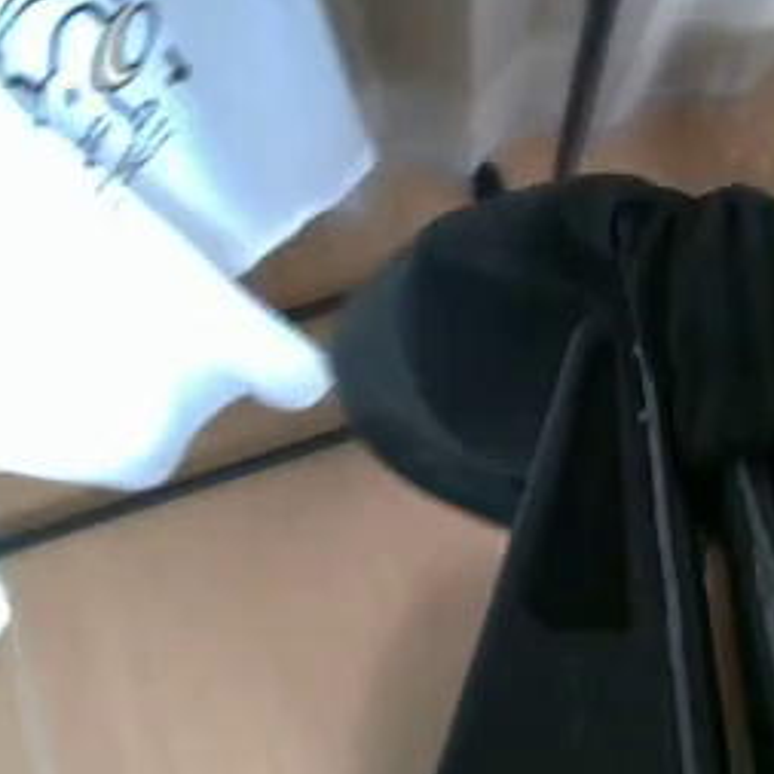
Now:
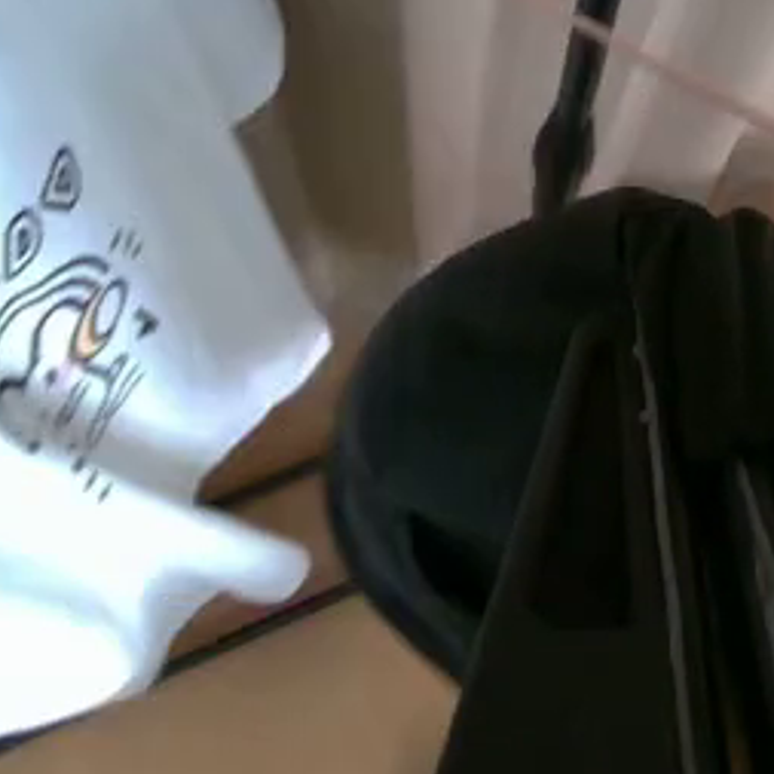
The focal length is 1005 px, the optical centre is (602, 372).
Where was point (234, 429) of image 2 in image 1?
[268, 232]
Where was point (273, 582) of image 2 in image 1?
[298, 385]
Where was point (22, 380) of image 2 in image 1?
[38, 86]
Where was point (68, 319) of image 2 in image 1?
[91, 31]
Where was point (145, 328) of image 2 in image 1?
[175, 75]
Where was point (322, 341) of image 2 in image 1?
[367, 155]
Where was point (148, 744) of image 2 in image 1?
[169, 561]
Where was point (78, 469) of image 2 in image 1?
[88, 170]
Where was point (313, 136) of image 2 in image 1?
out of view
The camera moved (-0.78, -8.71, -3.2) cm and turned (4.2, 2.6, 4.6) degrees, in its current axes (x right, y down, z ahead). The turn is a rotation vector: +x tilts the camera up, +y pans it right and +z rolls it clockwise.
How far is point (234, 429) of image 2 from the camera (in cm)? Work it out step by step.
Same point in image 1: (268, 232)
Lens distortion: small
Without the rotation = (268, 232) rotated by (-4.2, -2.6, -4.6) degrees = (212, 334)
Disparity in y = 334 - 429 = -95 px
Pixels from centre = 334 - 372 = -38 px
Depth = (focal length * move down - pixels from centre * move ahead) / disparity = (1005 * (-8.71) - (-38) * (-3.2)) / (-95) = (-8753.55 - 121.6) / (-95) = -8875.15 / (-95) = 93.4 cm
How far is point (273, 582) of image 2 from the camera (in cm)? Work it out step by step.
Same point in image 1: (298, 385)
Lens distortion: small
Without the rotation = (298, 385) rotated by (-4.2, -2.6, -4.6) degrees = (251, 486)
Disparity in y = 486 - 582 = -96 px
Pixels from centre = 486 - 372 = 114 px
Depth = (focal length * move down - pixels from centre * move ahead) / disparity = (1005 * (-8.71) - 114 * (-3.2)) / (-96) = (-8753.55 - (-364.8)) / (-96) = -8388.75 / (-96) = 87.4 cm
